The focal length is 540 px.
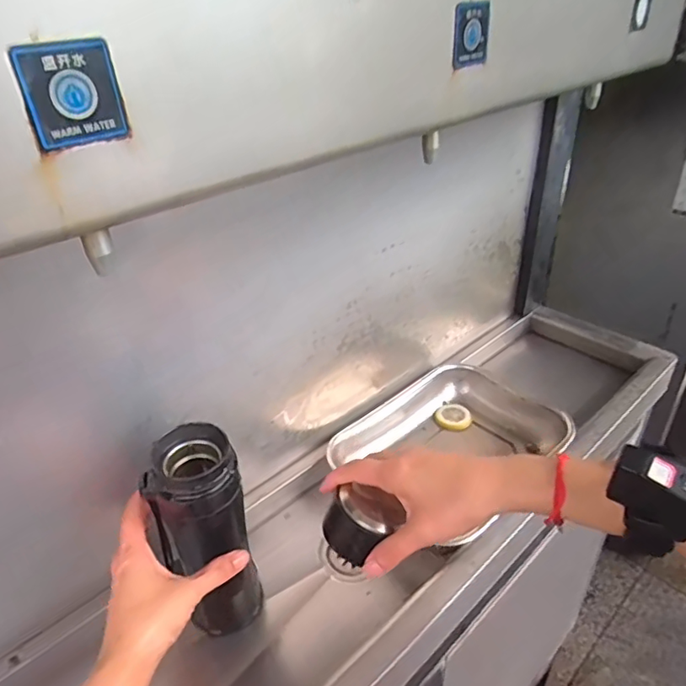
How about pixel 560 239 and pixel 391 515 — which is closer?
pixel 391 515

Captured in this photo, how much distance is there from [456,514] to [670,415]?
1178mm

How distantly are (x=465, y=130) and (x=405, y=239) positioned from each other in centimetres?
16.1

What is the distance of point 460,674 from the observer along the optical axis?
1.193m

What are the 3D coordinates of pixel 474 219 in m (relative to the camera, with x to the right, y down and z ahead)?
(0.183, -0.172, 0.752)

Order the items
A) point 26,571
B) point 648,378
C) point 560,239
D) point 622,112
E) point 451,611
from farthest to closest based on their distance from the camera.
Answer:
point 560,239
point 622,112
point 648,378
point 451,611
point 26,571

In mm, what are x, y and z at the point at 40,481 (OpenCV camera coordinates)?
(-267, 123, 477)

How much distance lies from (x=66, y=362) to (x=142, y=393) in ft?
0.227

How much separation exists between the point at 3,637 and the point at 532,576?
1104 mm

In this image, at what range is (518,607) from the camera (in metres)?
1.240

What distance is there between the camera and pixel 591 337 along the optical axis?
2.916ft

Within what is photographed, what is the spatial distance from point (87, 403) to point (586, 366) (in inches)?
30.31

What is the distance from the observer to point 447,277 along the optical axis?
0.761m

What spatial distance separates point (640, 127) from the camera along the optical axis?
1152mm

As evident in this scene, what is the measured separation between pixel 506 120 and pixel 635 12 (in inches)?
7.06

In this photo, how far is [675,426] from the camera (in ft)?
4.456

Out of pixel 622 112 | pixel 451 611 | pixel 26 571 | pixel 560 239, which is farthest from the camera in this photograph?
pixel 560 239

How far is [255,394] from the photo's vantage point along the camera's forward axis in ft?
1.884

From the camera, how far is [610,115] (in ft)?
3.873

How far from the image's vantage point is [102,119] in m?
0.258

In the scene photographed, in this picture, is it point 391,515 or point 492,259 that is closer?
point 391,515

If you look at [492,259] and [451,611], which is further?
[492,259]

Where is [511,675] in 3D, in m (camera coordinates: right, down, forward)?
(0.371, 0.733, 1.191)
